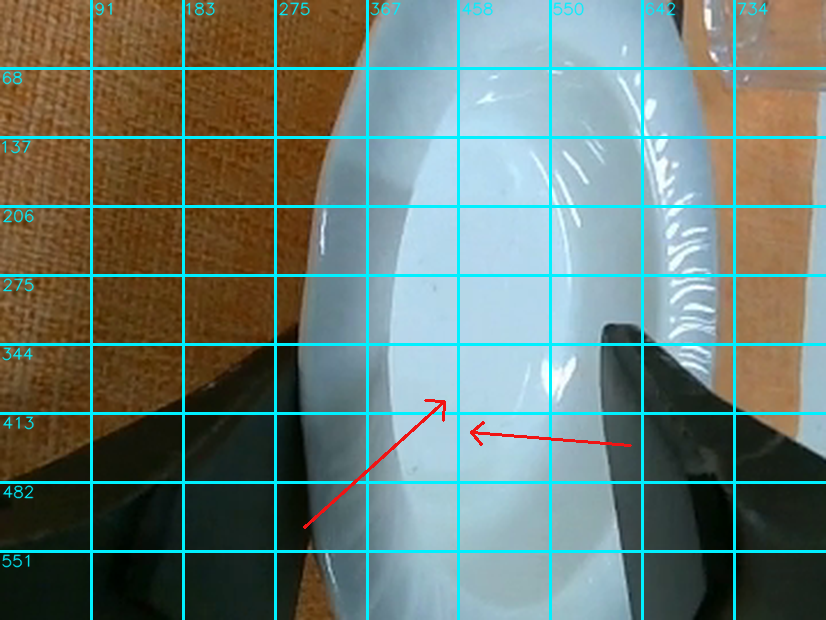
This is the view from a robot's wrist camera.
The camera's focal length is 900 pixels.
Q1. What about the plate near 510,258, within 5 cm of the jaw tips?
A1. no

